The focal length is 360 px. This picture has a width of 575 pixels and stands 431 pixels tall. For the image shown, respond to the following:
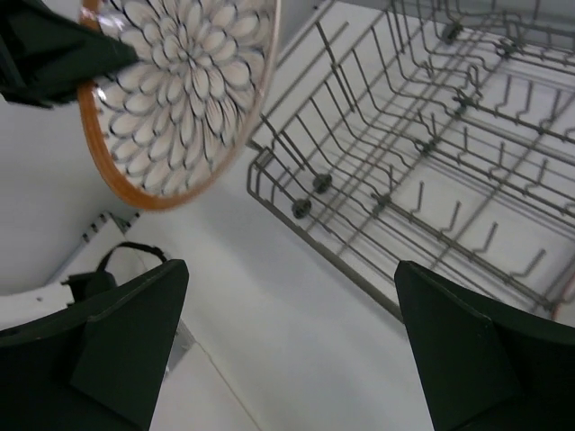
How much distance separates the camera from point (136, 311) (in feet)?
0.348

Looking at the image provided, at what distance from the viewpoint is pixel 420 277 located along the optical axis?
0.122 m

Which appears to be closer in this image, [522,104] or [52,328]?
[52,328]

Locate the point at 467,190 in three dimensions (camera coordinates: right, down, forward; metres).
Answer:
(0.240, -0.034, 0.466)

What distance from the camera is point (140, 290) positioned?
0.110m

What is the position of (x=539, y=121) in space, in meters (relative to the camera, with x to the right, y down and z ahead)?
(0.330, -0.124, 0.453)

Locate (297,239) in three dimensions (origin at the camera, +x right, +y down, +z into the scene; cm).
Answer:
(1.6, 3.9, 56.8)

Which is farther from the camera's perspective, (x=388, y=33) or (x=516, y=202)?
(x=388, y=33)

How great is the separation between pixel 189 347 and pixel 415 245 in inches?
15.14

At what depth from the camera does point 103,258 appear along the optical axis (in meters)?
0.739

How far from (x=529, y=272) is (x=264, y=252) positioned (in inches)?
14.55

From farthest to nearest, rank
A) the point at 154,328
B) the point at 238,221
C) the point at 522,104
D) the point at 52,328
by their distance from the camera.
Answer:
the point at 238,221 → the point at 522,104 → the point at 154,328 → the point at 52,328

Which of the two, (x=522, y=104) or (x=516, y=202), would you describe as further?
(x=522, y=104)

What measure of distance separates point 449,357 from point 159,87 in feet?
0.817

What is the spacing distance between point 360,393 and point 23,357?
441mm

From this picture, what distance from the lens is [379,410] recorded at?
41.6 cm

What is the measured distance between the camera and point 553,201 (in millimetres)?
415

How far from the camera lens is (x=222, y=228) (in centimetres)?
64.9

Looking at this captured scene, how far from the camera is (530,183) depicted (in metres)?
0.433

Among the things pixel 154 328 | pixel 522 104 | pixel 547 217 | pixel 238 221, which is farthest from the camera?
pixel 238 221

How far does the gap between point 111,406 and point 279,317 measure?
1.470ft

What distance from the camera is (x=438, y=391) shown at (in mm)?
106

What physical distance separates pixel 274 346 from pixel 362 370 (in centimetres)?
13.3
